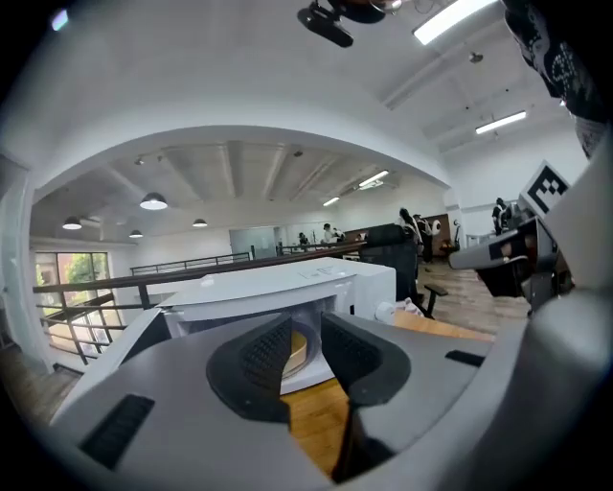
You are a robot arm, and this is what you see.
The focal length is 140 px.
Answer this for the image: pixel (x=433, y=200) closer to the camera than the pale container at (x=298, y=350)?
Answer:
no
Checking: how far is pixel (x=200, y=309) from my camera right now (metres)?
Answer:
0.171 metres
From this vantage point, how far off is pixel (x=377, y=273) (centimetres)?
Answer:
24.8 centimetres
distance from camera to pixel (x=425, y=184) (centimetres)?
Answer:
380.3 centimetres
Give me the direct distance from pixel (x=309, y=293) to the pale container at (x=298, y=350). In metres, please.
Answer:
0.150 metres
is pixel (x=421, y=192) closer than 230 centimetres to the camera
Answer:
no
